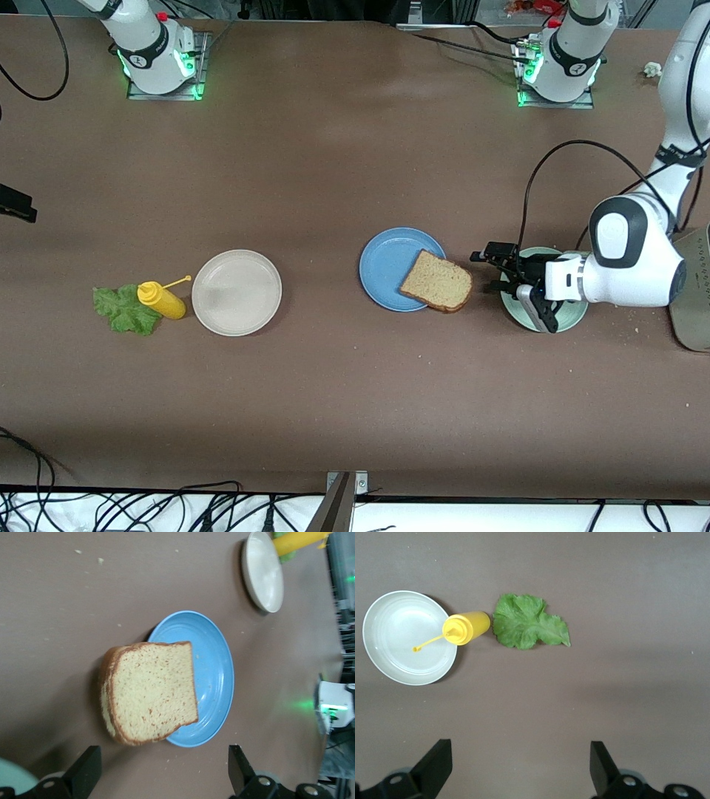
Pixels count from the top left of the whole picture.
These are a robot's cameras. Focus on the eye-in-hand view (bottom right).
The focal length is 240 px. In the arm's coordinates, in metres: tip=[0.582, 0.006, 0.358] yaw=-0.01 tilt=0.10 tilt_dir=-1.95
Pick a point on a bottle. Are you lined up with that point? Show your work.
Bottle: pixel (466, 629)
Going straight down, the gripper lands at: (537, 653)
Error right in the picture ≈ -0.103 m
Error up in the picture ≈ 0.065 m
Picture right, in the arm's axes = (cos(yaw), sin(yaw)) = (cos(-0.01), sin(-0.01)) = (1.000, -0.010)
Picture up, in the arm's axes = (-sin(yaw), cos(yaw)) = (0.010, 1.000)
Move = error right × picture right + error up × picture up = -0.103 × (1.000, -0.010) + 0.065 × (0.010, 1.000) = (-0.102, 0.066) m
Target = tip + move = (0.582, 0.006) + (-0.102, 0.066) = (0.480, 0.072) m
Length of the move = √((-0.102)² + 0.066²) = 0.121 m
Lined up (within 0.02 m)? 0.121 ≥ 0.02, so no
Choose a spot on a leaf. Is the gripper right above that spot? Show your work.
Leaf: pixel (528, 623)
Going straight down, the gripper lands at: (537, 653)
Error right in the picture ≈ -0.019 m
Error up in the picture ≈ 0.065 m
Picture right, in the arm's axes = (cos(yaw), sin(yaw)) = (cos(-0.01), sin(-0.01)) = (1.000, -0.010)
Picture up, in the arm's axes = (-sin(yaw), cos(yaw)) = (0.010, 1.000)
Move = error right × picture right + error up × picture up = -0.019 × (1.000, -0.010) + 0.065 × (0.010, 1.000) = (-0.018, 0.065) m
Target = tip + move = (0.582, 0.006) + (-0.018, 0.065) = (0.564, 0.071) m
Length of the move = √((-0.018)² + 0.065²) = 0.067 m
Lined up (within 0.02 m)? 0.067 ≥ 0.02, so no
